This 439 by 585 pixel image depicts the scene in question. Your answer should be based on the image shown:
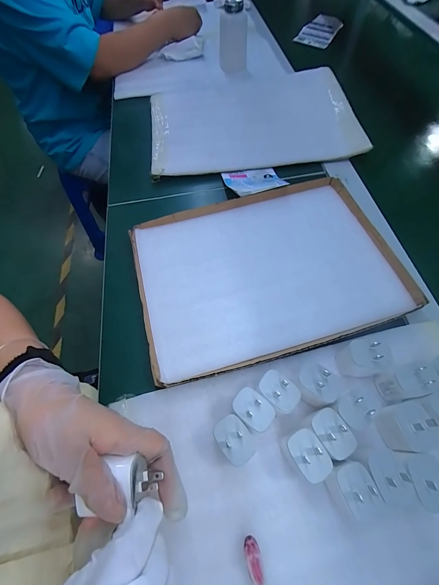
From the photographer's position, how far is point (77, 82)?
2.189 ft

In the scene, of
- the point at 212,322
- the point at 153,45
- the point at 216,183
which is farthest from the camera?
the point at 153,45

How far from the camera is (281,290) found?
392mm

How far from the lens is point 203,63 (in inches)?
27.01

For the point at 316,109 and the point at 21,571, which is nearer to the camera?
the point at 21,571

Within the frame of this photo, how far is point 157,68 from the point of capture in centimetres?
68.1

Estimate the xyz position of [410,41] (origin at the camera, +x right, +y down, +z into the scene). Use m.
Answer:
(0.707, -0.930, 0.992)

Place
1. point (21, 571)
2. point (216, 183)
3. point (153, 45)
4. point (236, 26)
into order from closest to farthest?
point (21, 571)
point (216, 183)
point (236, 26)
point (153, 45)

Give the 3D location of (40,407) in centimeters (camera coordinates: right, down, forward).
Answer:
(-13.6, 8.7, 21.3)

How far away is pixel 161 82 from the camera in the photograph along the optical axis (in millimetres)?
636

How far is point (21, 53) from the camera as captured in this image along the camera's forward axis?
24.91 inches

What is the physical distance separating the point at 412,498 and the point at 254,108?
2.141 feet

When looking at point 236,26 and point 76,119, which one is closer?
point 236,26

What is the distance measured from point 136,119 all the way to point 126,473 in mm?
665

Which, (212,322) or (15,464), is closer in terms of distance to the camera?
(15,464)

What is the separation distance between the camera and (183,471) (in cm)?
29.8

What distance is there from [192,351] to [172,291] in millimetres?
90

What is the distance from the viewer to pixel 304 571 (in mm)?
262

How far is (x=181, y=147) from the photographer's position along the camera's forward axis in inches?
20.72

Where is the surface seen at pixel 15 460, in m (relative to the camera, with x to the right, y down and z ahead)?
(-0.145, 0.119, 0.201)

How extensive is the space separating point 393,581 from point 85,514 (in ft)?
0.86

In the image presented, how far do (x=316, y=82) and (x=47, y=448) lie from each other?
0.74 m

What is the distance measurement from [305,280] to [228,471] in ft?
0.83
